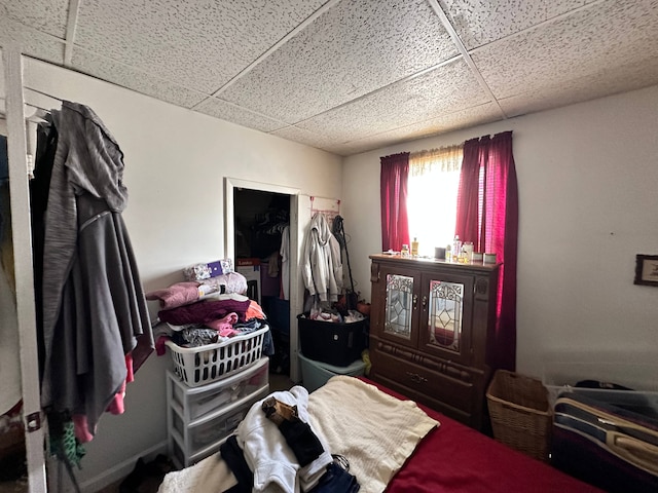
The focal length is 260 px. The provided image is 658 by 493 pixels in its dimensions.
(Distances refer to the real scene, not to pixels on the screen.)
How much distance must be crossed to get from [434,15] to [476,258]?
1490 millimetres

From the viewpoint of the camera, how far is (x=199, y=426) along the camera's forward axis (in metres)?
1.59

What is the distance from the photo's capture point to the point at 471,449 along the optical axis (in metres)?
1.11

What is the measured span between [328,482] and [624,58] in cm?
221

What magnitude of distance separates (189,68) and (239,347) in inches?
62.6

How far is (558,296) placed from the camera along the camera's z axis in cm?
173

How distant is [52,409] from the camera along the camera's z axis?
0.74 m

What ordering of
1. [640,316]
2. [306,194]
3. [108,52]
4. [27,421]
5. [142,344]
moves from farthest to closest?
[306,194], [640,316], [108,52], [142,344], [27,421]

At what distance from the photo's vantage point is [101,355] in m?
0.73

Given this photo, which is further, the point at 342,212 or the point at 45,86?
the point at 342,212

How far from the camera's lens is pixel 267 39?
42.9 inches

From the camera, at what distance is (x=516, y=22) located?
0.98m

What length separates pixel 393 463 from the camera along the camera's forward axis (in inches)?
40.2

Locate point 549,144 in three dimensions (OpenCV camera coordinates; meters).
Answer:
(1.49, -0.69, 1.73)

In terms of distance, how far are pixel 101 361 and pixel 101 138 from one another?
683mm

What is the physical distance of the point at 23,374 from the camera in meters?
0.62

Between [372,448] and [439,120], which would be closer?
[372,448]

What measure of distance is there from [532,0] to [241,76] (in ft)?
4.14

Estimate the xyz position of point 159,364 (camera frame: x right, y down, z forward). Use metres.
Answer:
(-1.11, 0.77, 1.69)

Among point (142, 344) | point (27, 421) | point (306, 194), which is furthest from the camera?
point (306, 194)

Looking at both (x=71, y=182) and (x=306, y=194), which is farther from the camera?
(x=306, y=194)

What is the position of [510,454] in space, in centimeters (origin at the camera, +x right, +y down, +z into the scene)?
(77, 88, 109)

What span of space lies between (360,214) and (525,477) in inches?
88.4
